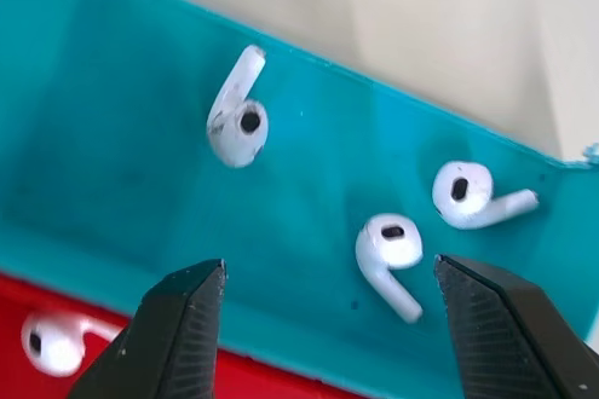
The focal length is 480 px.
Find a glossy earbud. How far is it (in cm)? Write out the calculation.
Location: (389, 243)
Edges: (389, 214), (389, 302)
Apparent span = 302 - 214 = 88 px
Actual span ≈ 3.0 cm
Depth = focal length · actual span / apparent span = 480 · 3.0 / 88 = 16.4 cm
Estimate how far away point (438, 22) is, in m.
0.16
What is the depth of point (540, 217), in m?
0.17
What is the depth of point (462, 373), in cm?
9.5
